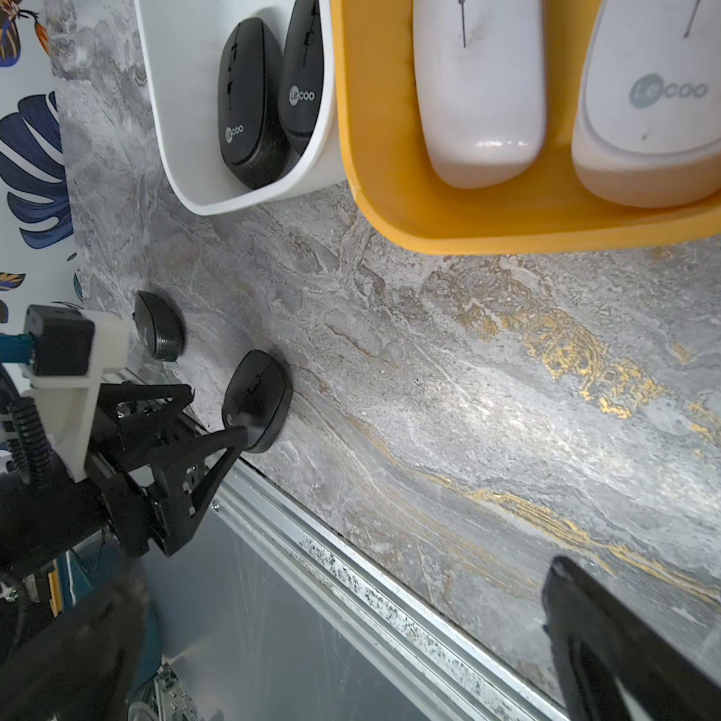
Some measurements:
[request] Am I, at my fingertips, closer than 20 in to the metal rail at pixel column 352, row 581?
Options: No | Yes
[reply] Yes
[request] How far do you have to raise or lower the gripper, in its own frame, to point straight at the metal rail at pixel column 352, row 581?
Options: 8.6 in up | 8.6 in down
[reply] 8.6 in down
